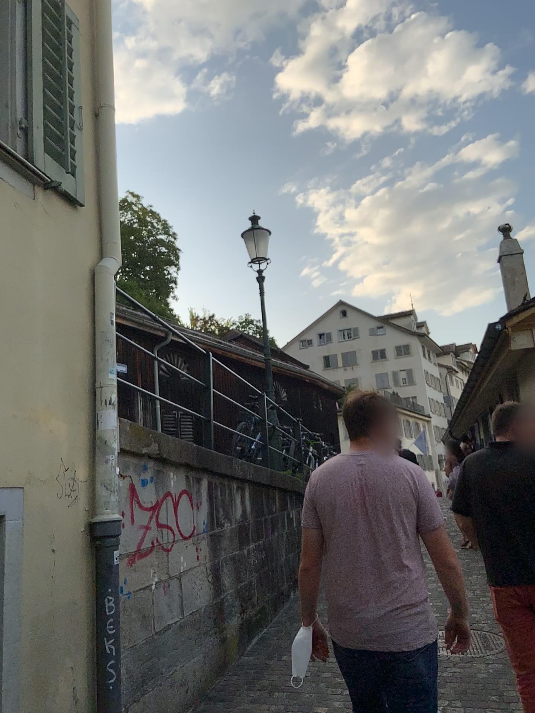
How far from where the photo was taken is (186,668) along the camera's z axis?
394cm

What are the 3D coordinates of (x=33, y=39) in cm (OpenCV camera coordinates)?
(-117, -157, 298)

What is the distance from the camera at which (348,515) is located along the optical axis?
223 centimetres

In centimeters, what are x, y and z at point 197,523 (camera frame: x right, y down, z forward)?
(-53, 127, 449)

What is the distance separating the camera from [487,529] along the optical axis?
9.71 feet

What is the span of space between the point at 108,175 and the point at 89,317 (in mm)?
1007

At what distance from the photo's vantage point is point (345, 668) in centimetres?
221

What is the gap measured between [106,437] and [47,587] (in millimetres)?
779

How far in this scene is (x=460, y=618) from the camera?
2.23 metres

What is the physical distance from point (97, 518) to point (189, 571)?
1429mm

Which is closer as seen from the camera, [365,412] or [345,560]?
[345,560]

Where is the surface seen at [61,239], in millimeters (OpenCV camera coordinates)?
(-1048, -582, 3027)

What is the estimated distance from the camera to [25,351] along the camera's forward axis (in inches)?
104

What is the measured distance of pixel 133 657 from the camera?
10.6 feet

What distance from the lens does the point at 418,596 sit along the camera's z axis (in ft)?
7.02

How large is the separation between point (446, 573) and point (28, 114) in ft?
8.92

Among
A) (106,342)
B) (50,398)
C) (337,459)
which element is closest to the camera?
(337,459)

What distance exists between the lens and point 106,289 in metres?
3.25

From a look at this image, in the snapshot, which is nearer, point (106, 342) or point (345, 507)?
point (345, 507)

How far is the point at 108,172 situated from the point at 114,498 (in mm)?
1932

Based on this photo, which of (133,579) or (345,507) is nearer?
(345,507)

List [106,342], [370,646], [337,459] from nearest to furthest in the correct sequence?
[370,646] < [337,459] < [106,342]

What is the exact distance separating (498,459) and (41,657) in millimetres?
2267
